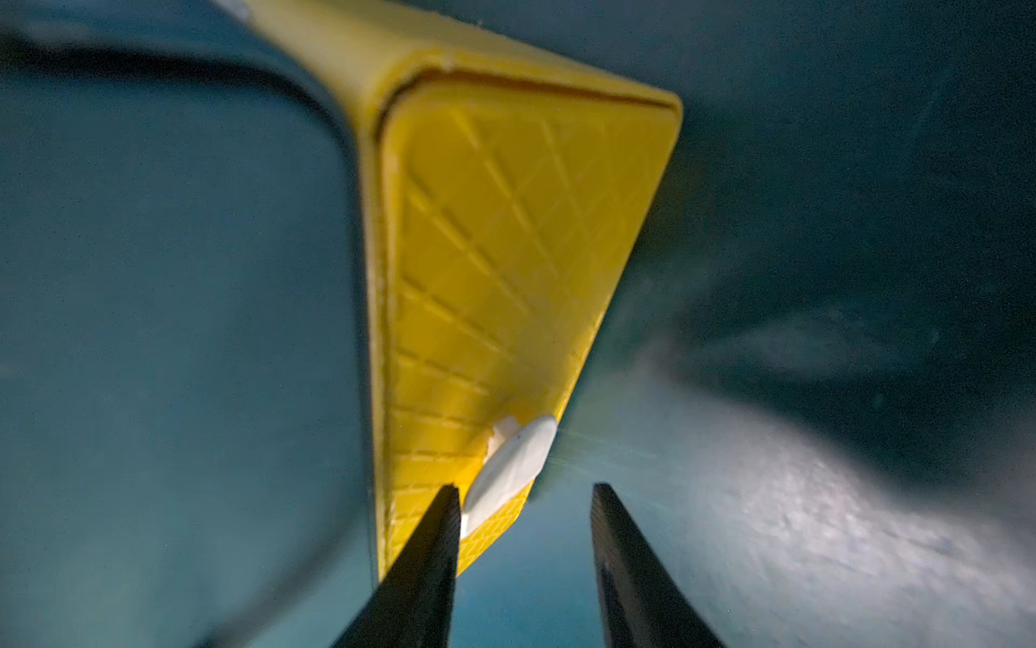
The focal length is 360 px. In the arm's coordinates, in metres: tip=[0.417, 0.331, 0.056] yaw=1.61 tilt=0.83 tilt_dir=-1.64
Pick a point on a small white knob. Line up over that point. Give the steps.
Small white knob: at (513, 471)
Spot straight below the gripper: (623, 446)
Error right in the picture: about -0.012 m
Error up in the picture: about 0.004 m
Picture right, in the arm's axes = (cos(yaw), sin(yaw)) = (cos(1.61), sin(1.61)) = (-0.039, 0.999)
Picture up, in the arm's axes = (-sin(yaw), cos(yaw)) = (-0.999, -0.039)
Move = error right * picture right + error up * picture up = -0.012 * (-0.039, 0.999) + 0.004 * (-0.999, -0.039) = (-0.004, -0.012) m
New position = tip + move = (0.417, 0.331) + (-0.004, -0.012) = (0.413, 0.319) m
Distance to move = sqrt((-0.004)^2 + (-0.012)^2) = 0.013 m
Already lined up (within 0.02 m)? 0.013 < 0.02, so yes
